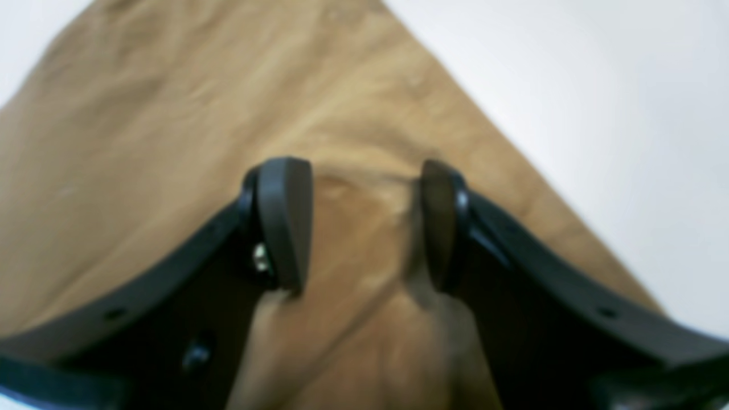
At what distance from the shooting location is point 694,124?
12.1cm

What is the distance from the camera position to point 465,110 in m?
0.123

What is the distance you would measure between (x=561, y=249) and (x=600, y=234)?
1.5 centimetres

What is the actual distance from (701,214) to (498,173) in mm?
74

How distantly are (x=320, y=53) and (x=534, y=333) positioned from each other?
12.5 centimetres

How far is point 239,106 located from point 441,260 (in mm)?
97

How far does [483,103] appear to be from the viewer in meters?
0.124

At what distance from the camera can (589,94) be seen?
0.125 meters

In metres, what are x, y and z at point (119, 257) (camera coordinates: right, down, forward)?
(-0.085, 0.018, 0.107)

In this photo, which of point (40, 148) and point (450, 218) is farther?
point (40, 148)

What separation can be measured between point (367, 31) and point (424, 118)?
0.162 feet

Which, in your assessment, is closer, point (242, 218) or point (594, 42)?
point (242, 218)

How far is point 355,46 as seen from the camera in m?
0.133

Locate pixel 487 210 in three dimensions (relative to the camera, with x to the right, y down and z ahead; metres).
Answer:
(0.032, 0.001, 0.082)

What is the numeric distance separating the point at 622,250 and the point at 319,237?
105mm

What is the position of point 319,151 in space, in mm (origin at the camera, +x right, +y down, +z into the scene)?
(-17, -20, 118)

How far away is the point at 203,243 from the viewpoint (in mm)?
75

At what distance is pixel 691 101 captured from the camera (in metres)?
0.124

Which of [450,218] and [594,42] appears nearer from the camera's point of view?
[450,218]

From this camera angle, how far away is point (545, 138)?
0.392 ft

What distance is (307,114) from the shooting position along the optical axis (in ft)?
0.409
